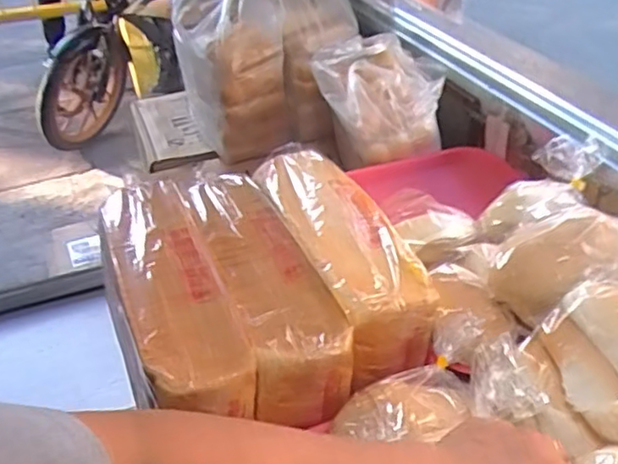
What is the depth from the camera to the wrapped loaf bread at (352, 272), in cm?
75.5
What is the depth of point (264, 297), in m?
0.680
